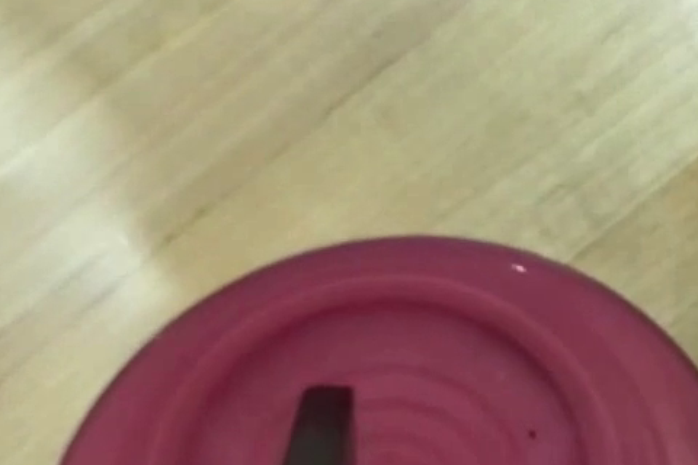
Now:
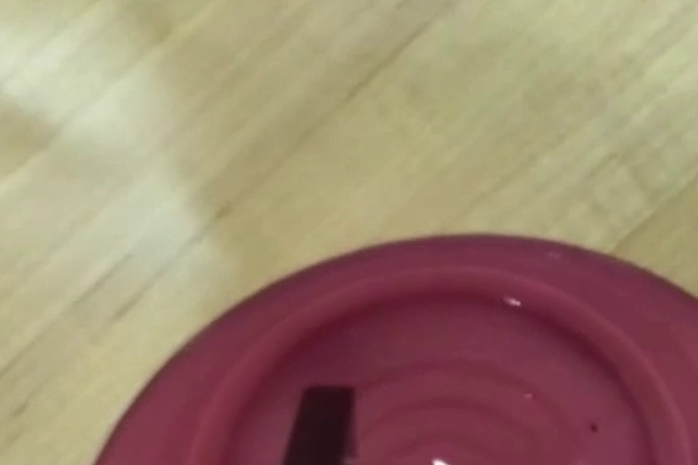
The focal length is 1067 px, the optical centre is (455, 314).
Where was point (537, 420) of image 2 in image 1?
[482, 422]
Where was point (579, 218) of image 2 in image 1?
[529, 240]
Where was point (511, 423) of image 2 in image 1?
[458, 423]
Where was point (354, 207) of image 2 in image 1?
[323, 215]
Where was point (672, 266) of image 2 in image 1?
[611, 288]
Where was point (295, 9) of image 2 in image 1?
[282, 31]
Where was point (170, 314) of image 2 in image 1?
[144, 306]
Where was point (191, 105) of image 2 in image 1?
[178, 111]
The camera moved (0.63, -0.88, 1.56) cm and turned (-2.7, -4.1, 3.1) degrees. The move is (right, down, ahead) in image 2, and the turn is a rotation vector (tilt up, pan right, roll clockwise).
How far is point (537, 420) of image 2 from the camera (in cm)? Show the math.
Match in image 1: (482, 422)
Lens distortion: small
With the camera's turn undone = (482, 422) rotated by (2.7, 4.1, -3.1) degrees = (563, 368)
Shift in y = 368 − 420 = -52 px
Pixels from centre = 368 − 314 = 54 px
Depth = (focal length × move down − pixels from centre × move ahead) ÷ shift = (1067 × (-0.88) − 54 × 1.56) ÷ (-52) = (-938.96 − 84.24) ÷ (-52) = -1023.2 ÷ (-52) = 19.7 cm
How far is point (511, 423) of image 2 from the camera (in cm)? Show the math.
Match in image 1: (458, 423)
Lens distortion: small
With the camera's turn undone = (458, 423) rotated by (2.7, 4.1, -3.1) degrees = (539, 370)
Shift in y = 370 − 423 = -53 px
Pixels from centre = 370 − 314 = 56 px
Depth = (focal length × move down − pixels from centre × move ahead) ÷ shift = (1067 × (-0.88) − 56 × 1.56) ÷ (-53) = (-938.96 − 87.36) ÷ (-53) = -1026.32 ÷ (-53) = 19.4 cm
